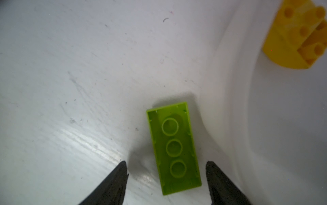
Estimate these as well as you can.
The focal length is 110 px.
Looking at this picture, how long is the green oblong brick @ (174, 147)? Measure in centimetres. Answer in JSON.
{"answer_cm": 6.4}
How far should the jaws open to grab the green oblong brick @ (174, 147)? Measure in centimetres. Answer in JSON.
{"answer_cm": 3.1}
